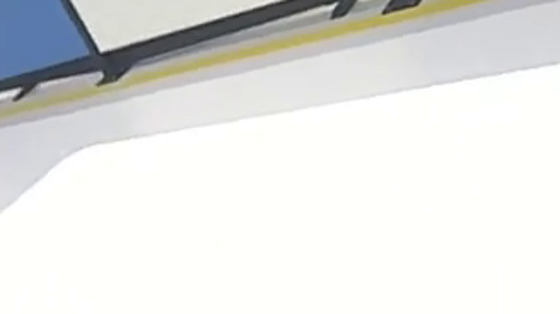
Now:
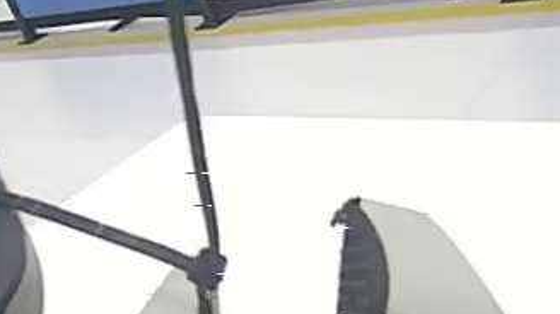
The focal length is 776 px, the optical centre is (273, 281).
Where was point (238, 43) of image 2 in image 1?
[139, 92]
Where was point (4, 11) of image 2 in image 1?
out of view
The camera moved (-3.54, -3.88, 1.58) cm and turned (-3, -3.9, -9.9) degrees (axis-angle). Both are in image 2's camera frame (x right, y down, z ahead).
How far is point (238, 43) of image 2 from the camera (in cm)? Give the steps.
Same point in image 1: (139, 92)
Lens distortion: small
Corrected for the turn = (139, 92) rotated by (3, 3.9, 9.9) degrees = (229, 34)
Shift in x = 229 - 238 = -9 px, too small to triangulate
Estimated depth ≈ 280.9 cm
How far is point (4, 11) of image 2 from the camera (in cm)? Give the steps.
Same point in image 1: out of view, so can't triangulate
Estimated depth ≈ 380.9 cm
